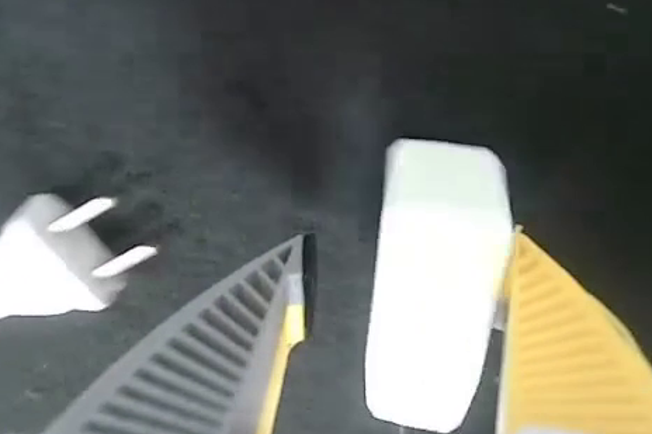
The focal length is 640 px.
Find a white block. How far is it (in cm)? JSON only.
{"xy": [444, 243], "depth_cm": 10.4}
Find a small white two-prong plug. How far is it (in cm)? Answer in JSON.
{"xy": [47, 264], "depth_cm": 12.5}
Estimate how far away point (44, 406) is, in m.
0.159
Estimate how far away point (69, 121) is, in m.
0.126
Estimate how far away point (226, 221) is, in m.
0.136
